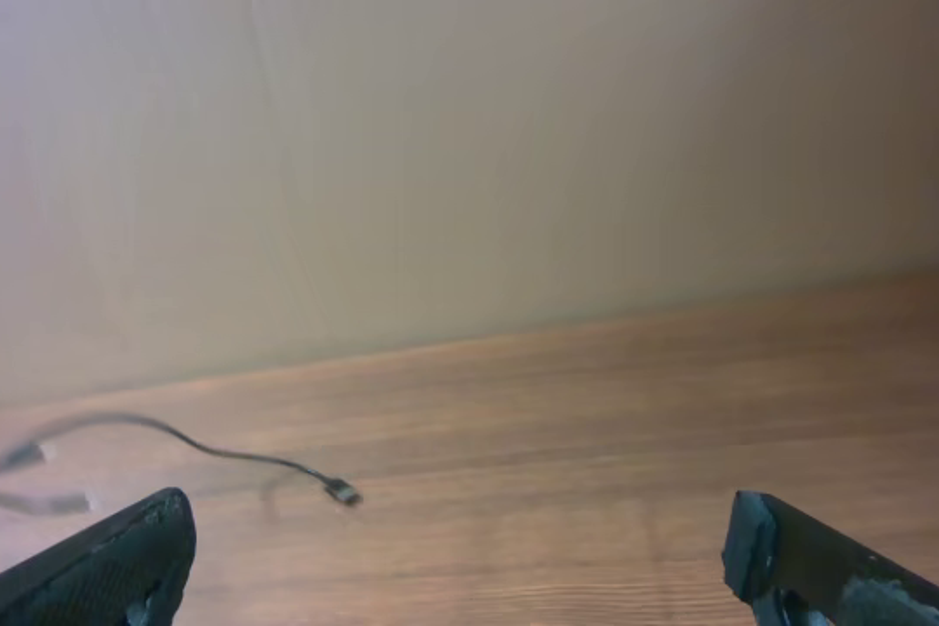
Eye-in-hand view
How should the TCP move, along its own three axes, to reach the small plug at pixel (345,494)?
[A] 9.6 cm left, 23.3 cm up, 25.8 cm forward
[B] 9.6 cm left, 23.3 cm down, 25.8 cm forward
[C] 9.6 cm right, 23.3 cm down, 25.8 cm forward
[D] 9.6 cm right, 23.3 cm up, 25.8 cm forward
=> [B]
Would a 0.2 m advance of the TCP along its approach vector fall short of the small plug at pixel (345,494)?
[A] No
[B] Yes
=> [B]
